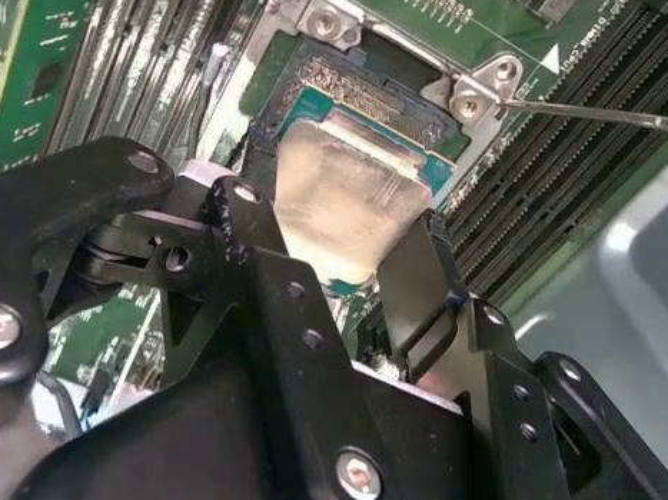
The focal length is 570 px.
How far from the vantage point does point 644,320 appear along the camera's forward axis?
168 millimetres

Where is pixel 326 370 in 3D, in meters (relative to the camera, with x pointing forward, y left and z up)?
(0.075, 0.001, -0.016)

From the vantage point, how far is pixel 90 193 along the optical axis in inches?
3.42

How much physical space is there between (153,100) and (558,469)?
0.134 meters

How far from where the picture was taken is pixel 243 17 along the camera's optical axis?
0.480 ft

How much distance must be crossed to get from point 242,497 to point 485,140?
0.134 meters

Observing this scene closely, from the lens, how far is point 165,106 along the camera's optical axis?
159 mm

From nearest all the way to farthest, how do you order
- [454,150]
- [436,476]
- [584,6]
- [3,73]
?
[436,476] < [3,73] < [584,6] < [454,150]

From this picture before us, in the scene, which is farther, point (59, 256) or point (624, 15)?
point (624, 15)

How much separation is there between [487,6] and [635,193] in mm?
80

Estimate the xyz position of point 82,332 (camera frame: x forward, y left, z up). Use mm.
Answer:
(213, 97, -32)

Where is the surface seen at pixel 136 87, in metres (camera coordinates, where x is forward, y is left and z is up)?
(0.155, 0.056, 0.046)

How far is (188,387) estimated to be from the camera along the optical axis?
0.070m

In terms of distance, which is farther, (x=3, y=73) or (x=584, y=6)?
(x=584, y=6)

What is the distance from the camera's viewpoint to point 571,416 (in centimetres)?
10.6

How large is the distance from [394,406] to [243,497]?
31 mm

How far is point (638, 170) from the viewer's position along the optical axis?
0.178m

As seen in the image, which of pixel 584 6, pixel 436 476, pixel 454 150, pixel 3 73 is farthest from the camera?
pixel 454 150

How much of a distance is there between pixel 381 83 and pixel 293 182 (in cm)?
3.9

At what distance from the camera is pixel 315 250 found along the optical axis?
15.5 centimetres

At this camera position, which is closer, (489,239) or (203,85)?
(203,85)

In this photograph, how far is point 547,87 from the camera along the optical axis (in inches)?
6.37

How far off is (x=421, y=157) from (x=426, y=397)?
7.0cm
